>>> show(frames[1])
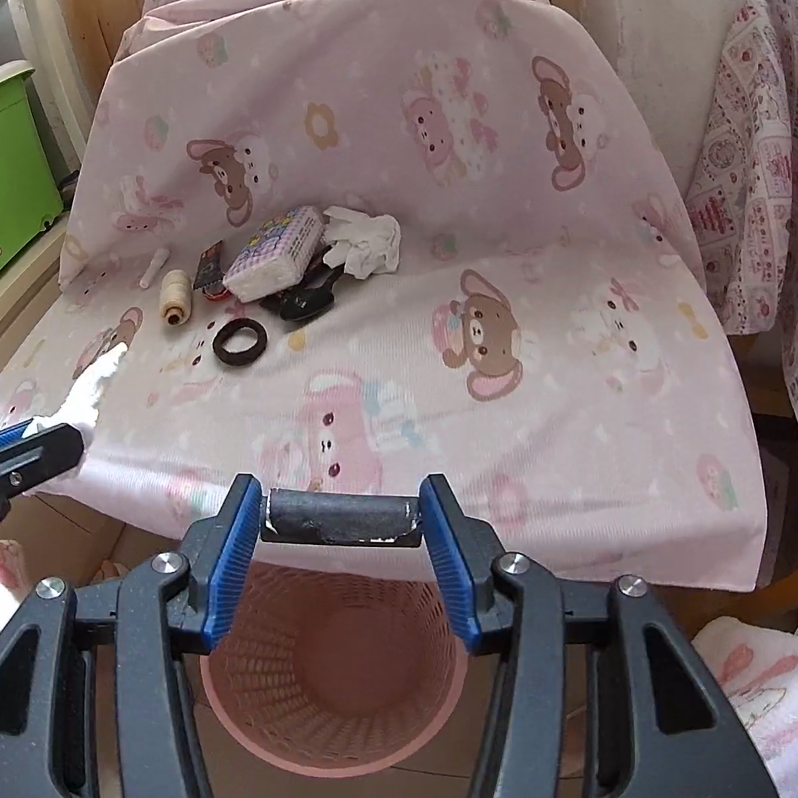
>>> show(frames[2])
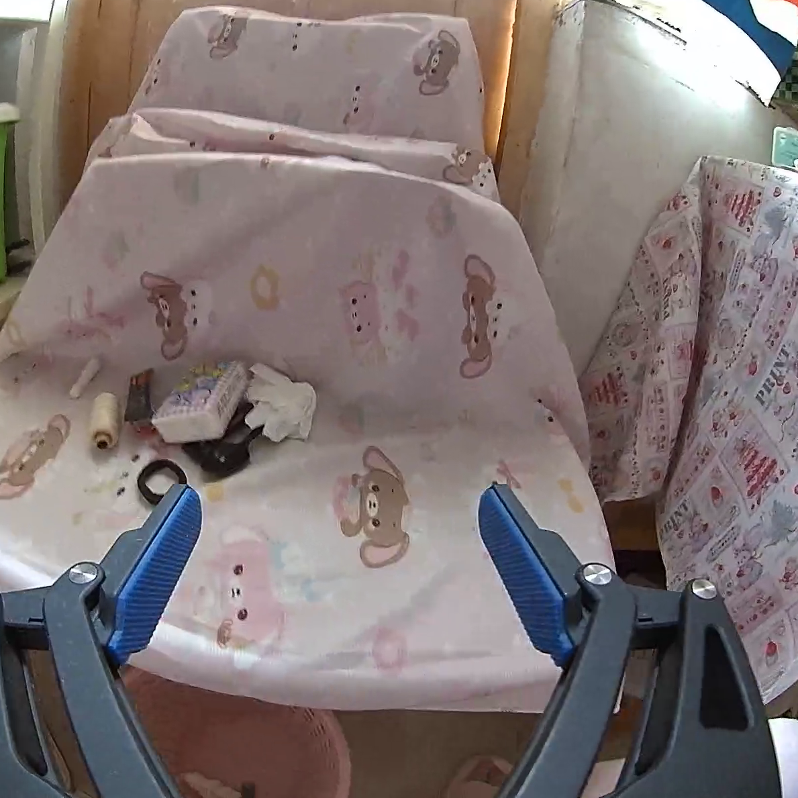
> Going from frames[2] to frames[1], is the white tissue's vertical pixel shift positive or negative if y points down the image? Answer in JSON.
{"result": "negative"}
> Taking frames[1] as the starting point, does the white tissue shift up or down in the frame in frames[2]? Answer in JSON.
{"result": "down"}
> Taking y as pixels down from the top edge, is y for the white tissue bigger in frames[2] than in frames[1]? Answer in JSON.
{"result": "yes"}
